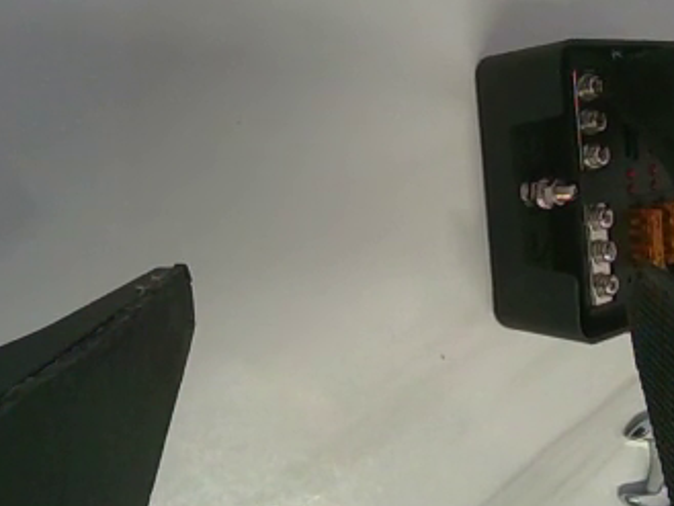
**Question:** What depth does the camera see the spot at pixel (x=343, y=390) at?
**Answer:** 21.5 cm.

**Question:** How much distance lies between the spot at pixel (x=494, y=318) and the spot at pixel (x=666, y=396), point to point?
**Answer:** About 11.9 cm apart.

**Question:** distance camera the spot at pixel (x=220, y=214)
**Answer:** About 19.3 cm.

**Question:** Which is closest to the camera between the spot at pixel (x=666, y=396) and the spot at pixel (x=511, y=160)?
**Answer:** The spot at pixel (x=666, y=396), it seems.

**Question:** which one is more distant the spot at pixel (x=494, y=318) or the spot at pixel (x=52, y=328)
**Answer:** The spot at pixel (x=494, y=318) sits farther back.

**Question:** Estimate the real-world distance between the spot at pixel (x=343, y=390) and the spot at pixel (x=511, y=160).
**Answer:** Close to 8.1 cm.

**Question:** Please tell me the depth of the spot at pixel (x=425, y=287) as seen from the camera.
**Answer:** Roughly 22.9 cm from the viewpoint.

